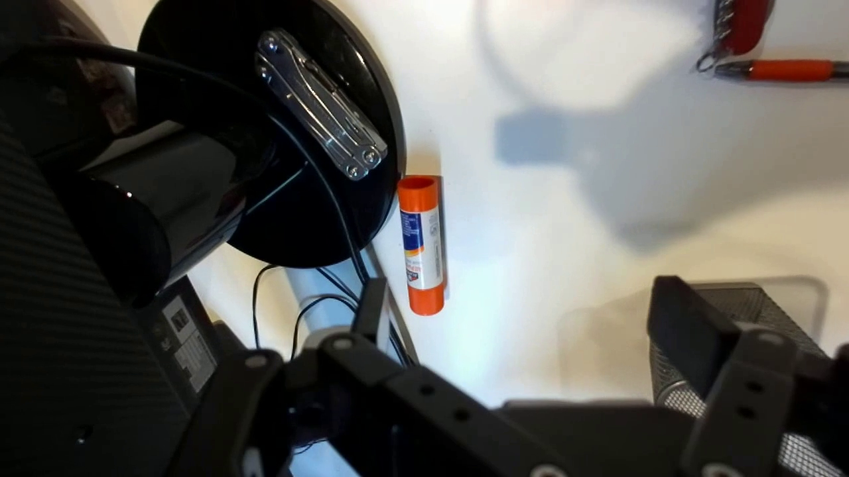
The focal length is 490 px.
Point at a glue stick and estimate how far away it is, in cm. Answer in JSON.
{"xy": [416, 186], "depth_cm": 31.8}
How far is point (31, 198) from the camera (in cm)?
17.3
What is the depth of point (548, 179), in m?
0.32
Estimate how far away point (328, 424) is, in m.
0.12
